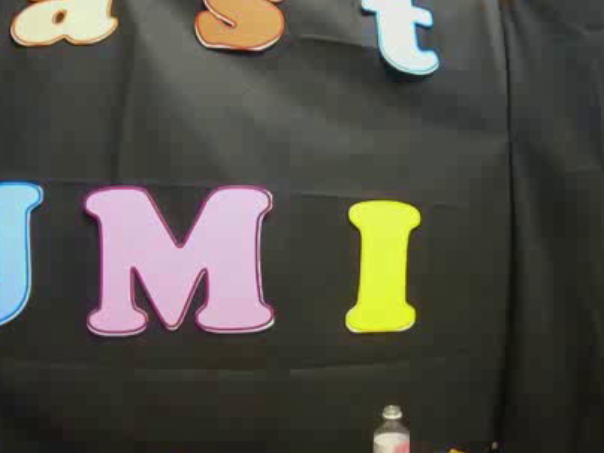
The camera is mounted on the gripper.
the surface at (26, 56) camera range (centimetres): 78.8
